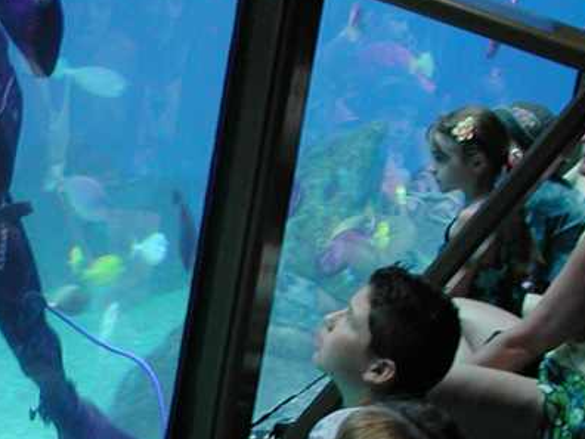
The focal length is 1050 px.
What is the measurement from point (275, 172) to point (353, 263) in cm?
344

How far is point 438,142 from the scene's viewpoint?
3.74 meters

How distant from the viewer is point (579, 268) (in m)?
3.01

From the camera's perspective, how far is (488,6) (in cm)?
293

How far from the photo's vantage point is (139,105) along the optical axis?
22.3 ft

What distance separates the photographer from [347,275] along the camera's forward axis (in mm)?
6320

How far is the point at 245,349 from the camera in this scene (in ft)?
10.2

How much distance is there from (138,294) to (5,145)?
2.43m

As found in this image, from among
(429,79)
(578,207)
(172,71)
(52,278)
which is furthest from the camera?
(429,79)

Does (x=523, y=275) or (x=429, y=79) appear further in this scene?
(x=429, y=79)

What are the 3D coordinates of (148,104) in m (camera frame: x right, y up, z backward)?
(-0.91, 0.73, -6.62)

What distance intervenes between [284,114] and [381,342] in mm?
948

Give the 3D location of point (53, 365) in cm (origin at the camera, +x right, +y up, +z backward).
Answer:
(-73, -45, -315)

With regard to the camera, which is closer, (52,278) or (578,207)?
(578,207)

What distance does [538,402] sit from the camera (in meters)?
3.14

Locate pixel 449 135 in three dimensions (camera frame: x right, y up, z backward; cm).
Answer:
(52, 28, -371)

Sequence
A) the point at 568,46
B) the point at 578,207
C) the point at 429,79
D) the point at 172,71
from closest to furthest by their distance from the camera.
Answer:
the point at 568,46, the point at 578,207, the point at 172,71, the point at 429,79

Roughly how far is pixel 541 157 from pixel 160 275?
6.76ft

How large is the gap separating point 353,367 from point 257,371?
3.14 ft

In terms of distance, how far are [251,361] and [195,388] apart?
7.5 inches

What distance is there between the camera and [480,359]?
3174 millimetres

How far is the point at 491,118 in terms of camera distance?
3.75 meters

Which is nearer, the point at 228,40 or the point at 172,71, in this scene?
the point at 228,40
